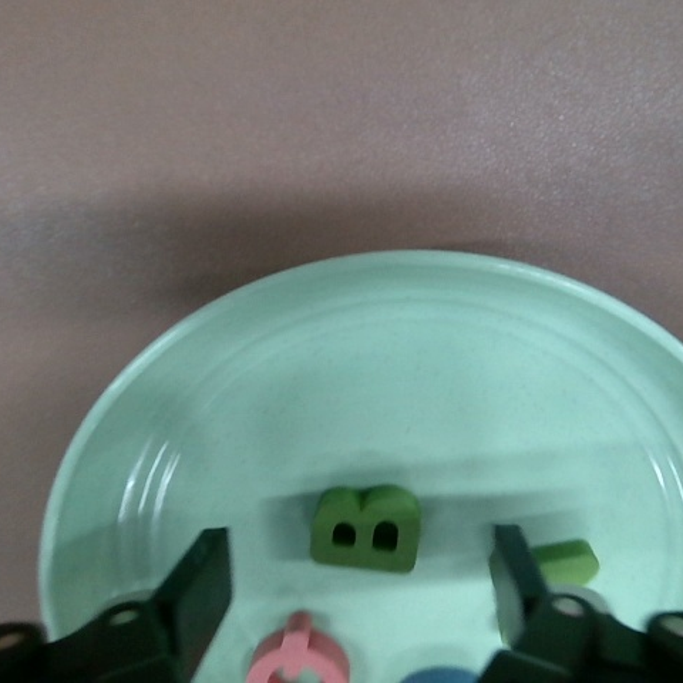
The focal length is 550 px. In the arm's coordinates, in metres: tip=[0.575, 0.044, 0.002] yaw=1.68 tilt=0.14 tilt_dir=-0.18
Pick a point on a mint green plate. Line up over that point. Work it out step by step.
Mint green plate: at (409, 369)
Going straight down, the gripper lands at: (361, 544)
Offset right in the picture ≈ 0.014 m
Offset up in the picture ≈ 0.054 m
Picture right, in the arm's axes = (cos(yaw), sin(yaw)) = (cos(1.68), sin(1.68)) = (-0.109, 0.994)
Picture up, in the arm's axes = (-sin(yaw), cos(yaw)) = (-0.994, -0.109)
Move = offset right * picture right + offset up * picture up = 0.014 * (-0.109, 0.994) + 0.054 * (-0.994, -0.109) = (-0.055, 0.008) m
Goal = tip + move = (0.575, 0.044) + (-0.055, 0.008) = (0.520, 0.052) m
Length of the move = sqrt((-0.055)^2 + 0.008^2) = 0.056 m
Lined up to begin with (within 0.02 m)? 0.056 >= 0.02, so no
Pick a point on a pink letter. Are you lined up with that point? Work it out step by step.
Pink letter: at (300, 655)
Going straight down, the gripper lands at: (361, 544)
Offset right in the picture ≈ -0.020 m
Offset up in the picture ≈ -0.038 m
Picture right, in the arm's axes = (cos(yaw), sin(yaw)) = (cos(1.68), sin(1.68)) = (-0.109, 0.994)
Picture up, in the arm's axes = (-sin(yaw), cos(yaw)) = (-0.994, -0.109)
Move = offset right * picture right + offset up * picture up = -0.020 * (-0.109, 0.994) + (-0.038) * (-0.994, -0.109) = (0.040, -0.016) m
Goal = tip + move = (0.575, 0.044) + (0.040, -0.016) = (0.615, 0.028) m
Length of the move = sqrt(0.040^2 + (-0.016)^2) = 0.043 m
Lined up (within 0.02 m)? 0.043 >= 0.02, so no
